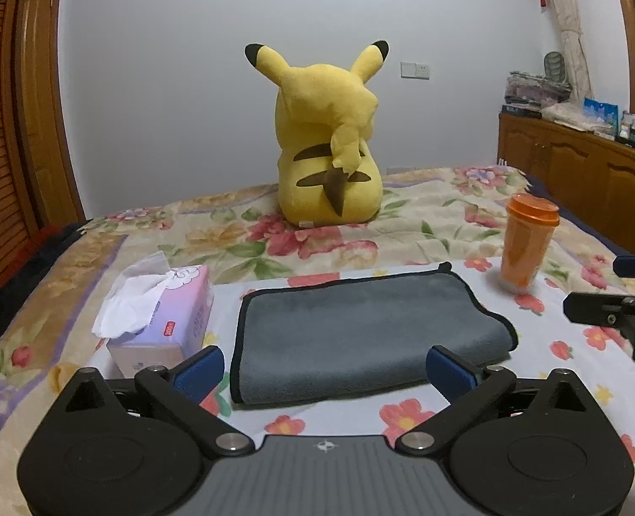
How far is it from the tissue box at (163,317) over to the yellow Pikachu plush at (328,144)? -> 46.3 cm.
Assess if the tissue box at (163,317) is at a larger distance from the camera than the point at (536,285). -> No.
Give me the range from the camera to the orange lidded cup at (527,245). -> 35.4 cm.
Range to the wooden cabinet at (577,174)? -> 106.4 cm.
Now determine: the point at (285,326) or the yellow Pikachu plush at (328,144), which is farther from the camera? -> The yellow Pikachu plush at (328,144).
